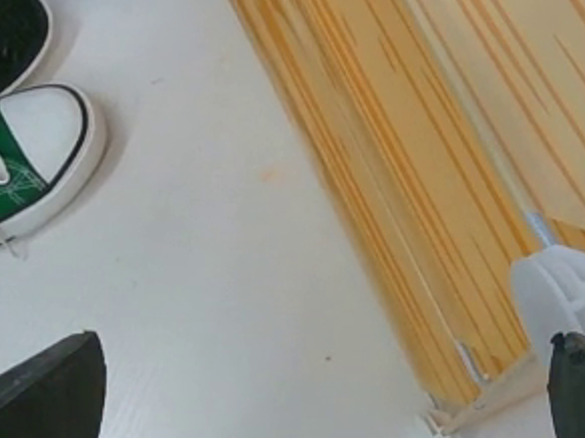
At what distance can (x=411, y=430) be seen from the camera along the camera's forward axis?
19.06 inches

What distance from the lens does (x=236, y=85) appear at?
22.75 inches

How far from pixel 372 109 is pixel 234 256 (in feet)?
0.587

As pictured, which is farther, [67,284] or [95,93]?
[95,93]

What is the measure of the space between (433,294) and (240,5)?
1.055ft

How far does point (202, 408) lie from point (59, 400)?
0.384 m

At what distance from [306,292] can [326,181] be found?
78 millimetres

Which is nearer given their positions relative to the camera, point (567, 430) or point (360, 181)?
point (567, 430)

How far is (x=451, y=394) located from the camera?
18.34 inches

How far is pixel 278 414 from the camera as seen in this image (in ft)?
1.615

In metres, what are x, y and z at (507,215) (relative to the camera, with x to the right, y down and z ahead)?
(0.102, -0.001, 0.367)

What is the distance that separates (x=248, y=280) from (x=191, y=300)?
0.129ft

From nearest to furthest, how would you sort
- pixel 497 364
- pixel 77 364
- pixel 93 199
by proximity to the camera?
pixel 77 364, pixel 497 364, pixel 93 199

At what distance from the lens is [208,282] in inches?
20.71

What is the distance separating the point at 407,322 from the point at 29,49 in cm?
32.1

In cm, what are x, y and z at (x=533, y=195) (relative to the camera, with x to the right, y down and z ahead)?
(6.0, -0.6, 19.2)

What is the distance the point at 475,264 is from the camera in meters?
0.359

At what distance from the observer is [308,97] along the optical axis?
55.5 cm

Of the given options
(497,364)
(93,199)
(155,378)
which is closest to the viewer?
(497,364)

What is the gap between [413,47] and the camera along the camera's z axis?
0.406 metres

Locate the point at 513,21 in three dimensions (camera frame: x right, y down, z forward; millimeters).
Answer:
(60, -54, 213)

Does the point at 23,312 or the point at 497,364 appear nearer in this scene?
the point at 497,364

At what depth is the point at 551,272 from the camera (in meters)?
0.175
